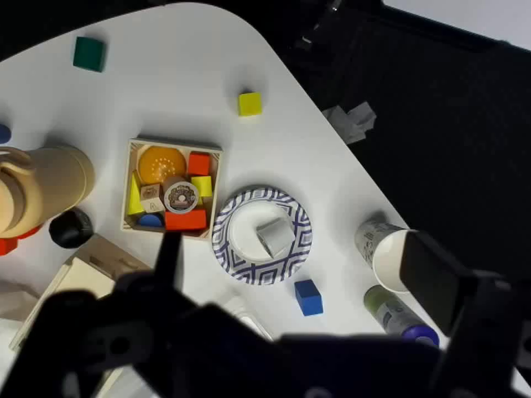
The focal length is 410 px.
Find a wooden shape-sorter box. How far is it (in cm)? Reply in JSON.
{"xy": [139, 144], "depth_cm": 59.6}
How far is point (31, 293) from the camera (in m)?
0.658
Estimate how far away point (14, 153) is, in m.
0.449
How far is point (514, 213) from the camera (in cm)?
141.5
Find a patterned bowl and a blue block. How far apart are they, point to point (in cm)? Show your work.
Patterned bowl: at (259, 271), depth ≈ 63.3 cm
Blue block: at (308, 297), depth ≈ 61.4 cm
Difference in the image plane ≈ 8.1 cm
Depth difference = 63.3 - 61.4 = 1.9 cm
Distance = √(difference in the image plane² + depth difference²) = √(8.1² + 1.9²) = 8.3 cm
